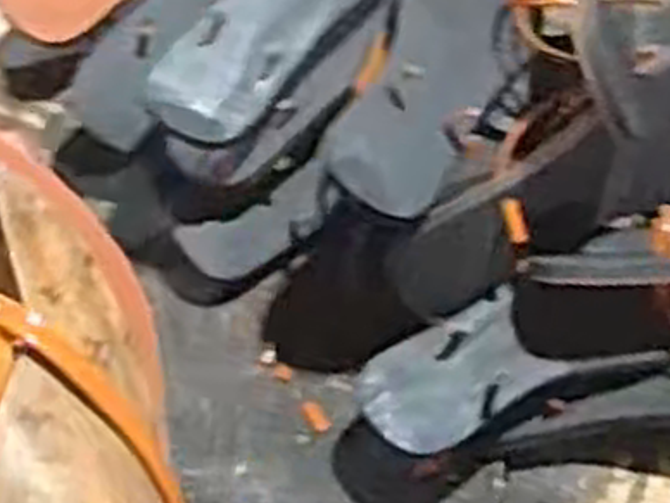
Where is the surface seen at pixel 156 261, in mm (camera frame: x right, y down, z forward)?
(-114, 7, 837)

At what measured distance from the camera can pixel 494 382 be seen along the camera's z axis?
747mm

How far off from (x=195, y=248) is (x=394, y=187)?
0.498ft

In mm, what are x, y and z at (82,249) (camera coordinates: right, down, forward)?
(-68, 0, 354)

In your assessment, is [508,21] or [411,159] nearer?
[411,159]

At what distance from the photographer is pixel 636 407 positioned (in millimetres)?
785

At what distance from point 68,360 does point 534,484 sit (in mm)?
517

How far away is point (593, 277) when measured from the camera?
2.482ft

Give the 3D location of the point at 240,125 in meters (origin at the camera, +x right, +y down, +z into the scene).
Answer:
(-0.056, -0.074, 0.776)

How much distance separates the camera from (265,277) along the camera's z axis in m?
0.84

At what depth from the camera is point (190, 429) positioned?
2.550ft

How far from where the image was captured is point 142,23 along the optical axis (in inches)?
33.29

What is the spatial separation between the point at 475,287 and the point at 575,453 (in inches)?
4.53

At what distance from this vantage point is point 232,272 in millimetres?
818

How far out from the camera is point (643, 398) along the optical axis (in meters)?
0.78

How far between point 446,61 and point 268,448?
25.6 cm

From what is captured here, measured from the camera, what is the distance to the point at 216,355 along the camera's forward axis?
818mm

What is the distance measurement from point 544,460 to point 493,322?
0.289 ft

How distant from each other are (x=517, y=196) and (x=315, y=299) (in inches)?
5.70
